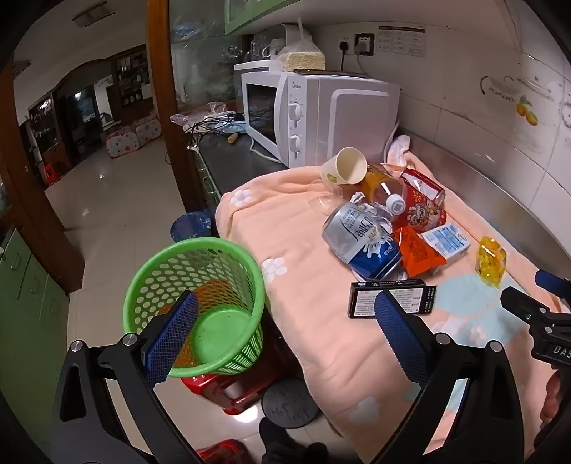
From where the picture was taken, pixel column 223, row 304 is about 543 mm away.
From where the picture was taken, pixel column 205, row 79 is about 900 mm away.
From where the picture was taken, pixel column 316, row 130 is about 418 mm away.
From where the picture was taken, pixel column 340, row 333 is about 250 mm away.
From where the picture was taken, pixel column 166, row 204 is about 1753 mm away.
From where the picture was taken, pixel column 403, row 192 is about 338 mm away.
